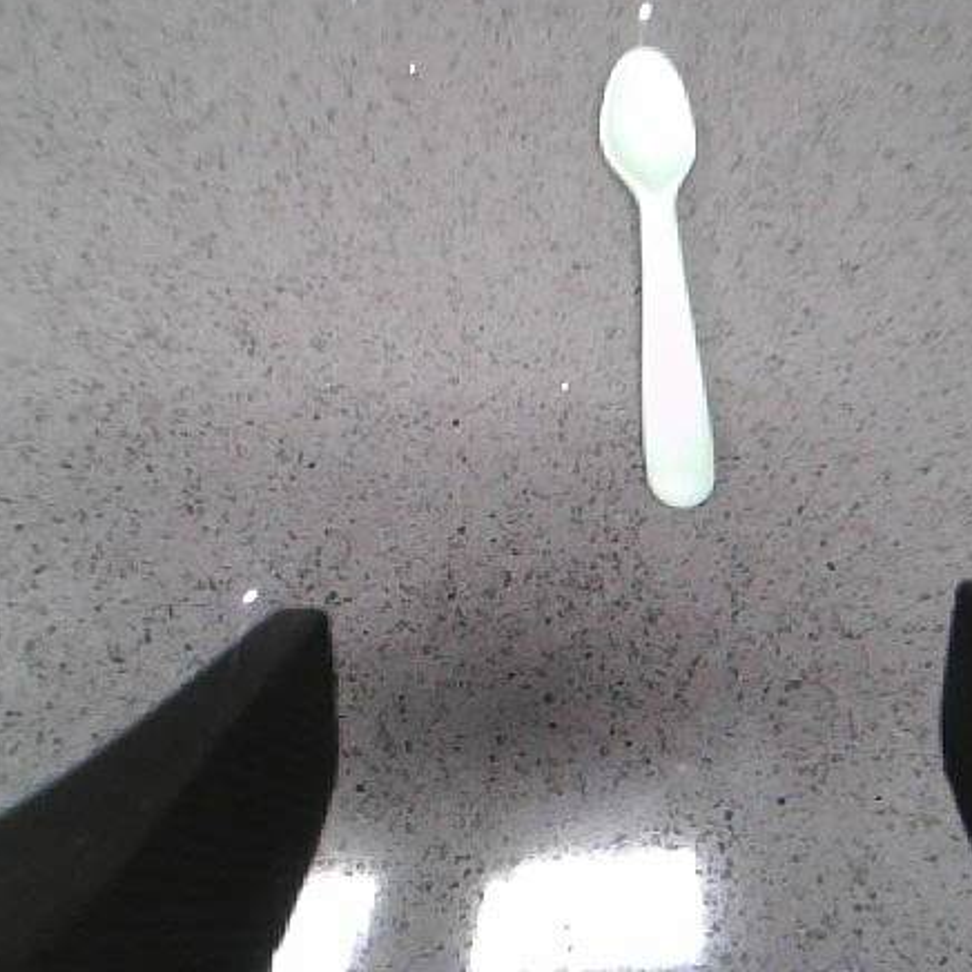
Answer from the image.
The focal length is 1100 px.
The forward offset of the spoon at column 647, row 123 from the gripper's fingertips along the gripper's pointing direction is 274 mm.
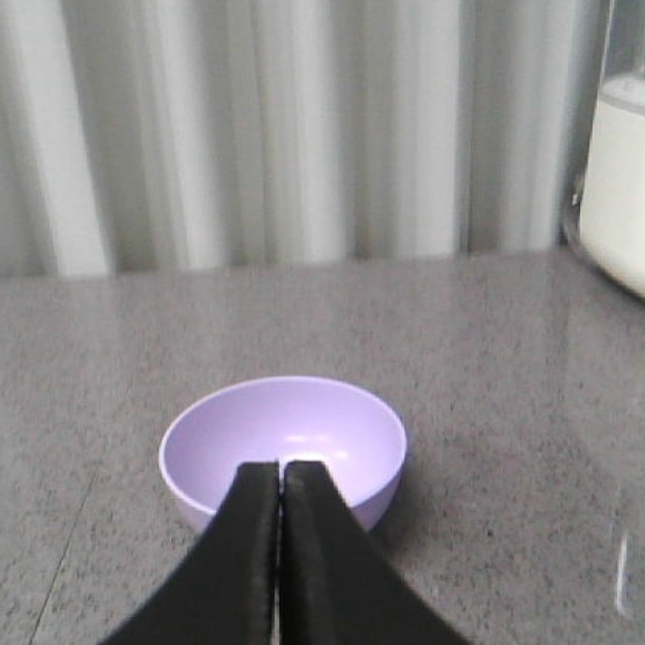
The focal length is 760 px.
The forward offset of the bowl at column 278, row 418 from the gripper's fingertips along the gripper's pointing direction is 316 mm.
